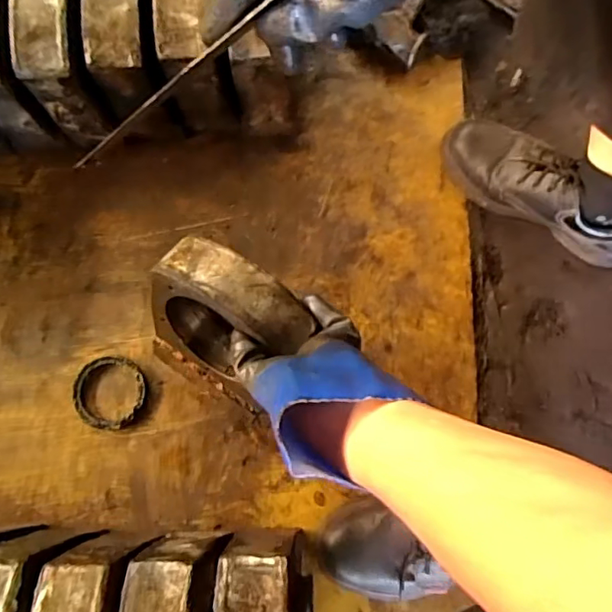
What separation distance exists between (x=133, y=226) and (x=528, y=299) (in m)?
0.524

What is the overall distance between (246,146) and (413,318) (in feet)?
1.052

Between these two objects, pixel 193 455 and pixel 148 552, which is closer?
pixel 148 552

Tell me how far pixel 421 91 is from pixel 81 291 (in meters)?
0.538

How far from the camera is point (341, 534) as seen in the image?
601mm

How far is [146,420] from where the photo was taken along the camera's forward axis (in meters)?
0.662

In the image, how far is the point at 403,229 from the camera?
0.708 metres

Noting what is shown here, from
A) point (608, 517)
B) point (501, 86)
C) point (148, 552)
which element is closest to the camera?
point (608, 517)

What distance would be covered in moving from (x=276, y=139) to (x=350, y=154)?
10.3 centimetres

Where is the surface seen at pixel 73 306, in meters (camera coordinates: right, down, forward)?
(-0.300, 0.000, 0.698)

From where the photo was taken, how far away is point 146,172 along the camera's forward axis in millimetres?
731

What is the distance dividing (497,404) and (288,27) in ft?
1.707

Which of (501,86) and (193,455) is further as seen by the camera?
(501,86)

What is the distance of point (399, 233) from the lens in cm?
70.7

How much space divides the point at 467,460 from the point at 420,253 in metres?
0.440

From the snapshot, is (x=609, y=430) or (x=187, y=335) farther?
(x=609, y=430)

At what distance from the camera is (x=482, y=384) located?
0.672 metres

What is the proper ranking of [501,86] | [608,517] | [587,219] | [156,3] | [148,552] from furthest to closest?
[501,86], [587,219], [156,3], [148,552], [608,517]

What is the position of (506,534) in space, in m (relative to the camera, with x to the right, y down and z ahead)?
(0.092, 0.105, 0.249)

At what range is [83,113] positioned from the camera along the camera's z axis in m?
0.647

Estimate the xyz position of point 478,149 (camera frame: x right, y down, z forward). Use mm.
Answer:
(218, -199, 684)

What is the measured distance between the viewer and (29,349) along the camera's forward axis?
0.685 meters

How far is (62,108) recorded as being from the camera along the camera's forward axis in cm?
63.3
